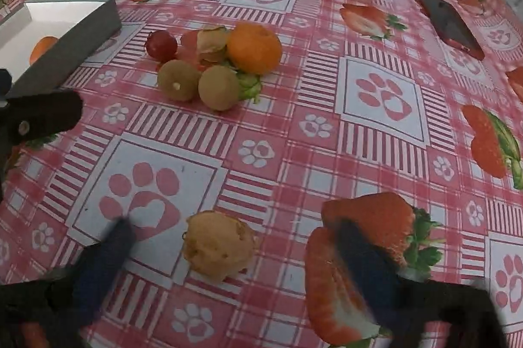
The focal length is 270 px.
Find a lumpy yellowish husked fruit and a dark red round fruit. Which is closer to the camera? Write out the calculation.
Lumpy yellowish husked fruit: pixel (220, 251), depth ≈ 9.4 cm
Dark red round fruit: pixel (162, 45), depth ≈ 18.0 cm
Compare the depths: 9.4 < 18.0
Closer to the camera: lumpy yellowish husked fruit
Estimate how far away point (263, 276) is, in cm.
10.8
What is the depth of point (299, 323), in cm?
9.4
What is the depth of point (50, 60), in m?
0.165
